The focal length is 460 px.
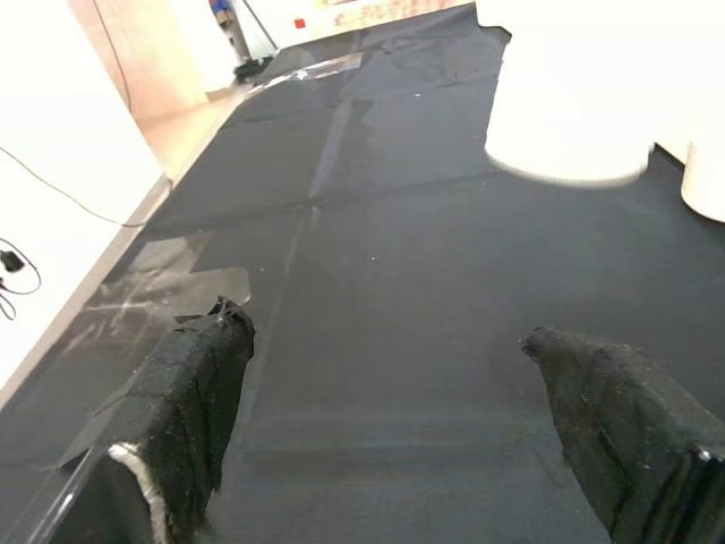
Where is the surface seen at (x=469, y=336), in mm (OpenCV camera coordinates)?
(56, 35, 247)

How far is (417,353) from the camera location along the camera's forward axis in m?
0.247

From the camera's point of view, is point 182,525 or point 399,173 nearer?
point 182,525

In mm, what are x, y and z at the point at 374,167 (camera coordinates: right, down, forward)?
(9, -94, 416)

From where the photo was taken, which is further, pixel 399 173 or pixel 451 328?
pixel 399 173

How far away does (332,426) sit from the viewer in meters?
0.225

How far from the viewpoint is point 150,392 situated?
66 millimetres

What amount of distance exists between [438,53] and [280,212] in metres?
0.368

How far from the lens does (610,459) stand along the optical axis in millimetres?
75

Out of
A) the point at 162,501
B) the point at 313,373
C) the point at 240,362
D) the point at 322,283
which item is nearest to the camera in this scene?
the point at 162,501

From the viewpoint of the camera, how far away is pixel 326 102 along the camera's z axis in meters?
0.572

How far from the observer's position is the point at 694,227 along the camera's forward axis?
26.2 centimetres

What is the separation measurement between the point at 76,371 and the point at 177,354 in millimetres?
282

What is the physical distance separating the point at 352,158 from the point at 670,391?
1.304 ft

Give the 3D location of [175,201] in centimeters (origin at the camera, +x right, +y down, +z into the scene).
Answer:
(-19.0, -7.0, 45.9)

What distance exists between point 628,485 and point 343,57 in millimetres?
744

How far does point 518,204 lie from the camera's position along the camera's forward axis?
32.3 centimetres

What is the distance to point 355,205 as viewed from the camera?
1.230 feet

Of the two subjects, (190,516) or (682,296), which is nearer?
(190,516)

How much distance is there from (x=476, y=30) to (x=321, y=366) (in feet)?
1.937

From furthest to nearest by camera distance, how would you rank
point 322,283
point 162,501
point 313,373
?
point 322,283 → point 313,373 → point 162,501

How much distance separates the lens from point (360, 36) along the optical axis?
2.577ft

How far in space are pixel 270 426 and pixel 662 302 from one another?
210mm
